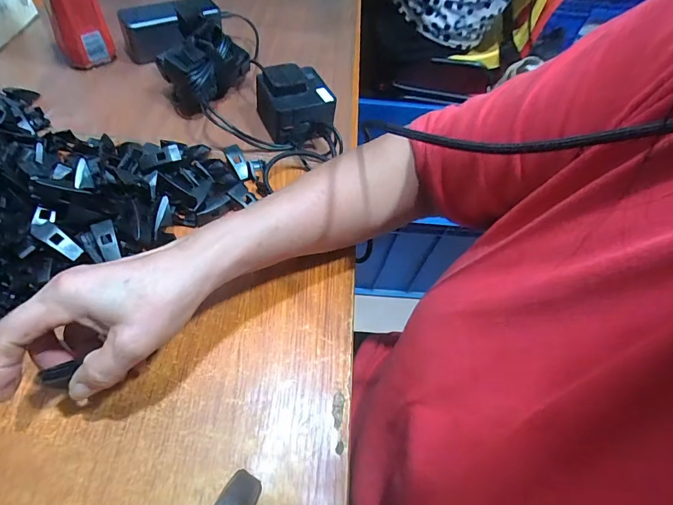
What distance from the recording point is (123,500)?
0.227m

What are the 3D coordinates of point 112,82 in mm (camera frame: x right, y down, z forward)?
(-299, -225, 490)

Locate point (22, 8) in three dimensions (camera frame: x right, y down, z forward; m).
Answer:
(-0.467, -0.361, 0.533)

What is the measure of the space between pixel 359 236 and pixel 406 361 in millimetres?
107

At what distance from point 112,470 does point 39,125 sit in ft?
1.268

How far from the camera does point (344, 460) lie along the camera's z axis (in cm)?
26.5

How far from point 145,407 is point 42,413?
0.071 metres

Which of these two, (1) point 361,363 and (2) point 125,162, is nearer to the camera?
(2) point 125,162

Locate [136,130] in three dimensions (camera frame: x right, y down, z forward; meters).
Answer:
(-0.241, -0.145, 0.444)

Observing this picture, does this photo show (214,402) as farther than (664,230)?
Yes

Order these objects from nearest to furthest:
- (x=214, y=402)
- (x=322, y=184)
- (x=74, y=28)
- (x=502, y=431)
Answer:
(x=502, y=431), (x=214, y=402), (x=322, y=184), (x=74, y=28)

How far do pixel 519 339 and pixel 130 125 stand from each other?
0.459 m

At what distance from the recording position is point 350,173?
309 mm

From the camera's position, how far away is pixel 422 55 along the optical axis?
1.031 metres

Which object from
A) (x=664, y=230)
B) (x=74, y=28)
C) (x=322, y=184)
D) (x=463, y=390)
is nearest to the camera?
(x=664, y=230)

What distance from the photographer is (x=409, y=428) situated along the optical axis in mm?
272

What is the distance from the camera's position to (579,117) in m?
0.227

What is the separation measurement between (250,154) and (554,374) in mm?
352

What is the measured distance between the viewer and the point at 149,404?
0.262 metres

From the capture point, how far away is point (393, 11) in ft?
3.297

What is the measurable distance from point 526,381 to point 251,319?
0.197 m

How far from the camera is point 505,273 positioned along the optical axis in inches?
9.49

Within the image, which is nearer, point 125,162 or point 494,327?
point 494,327
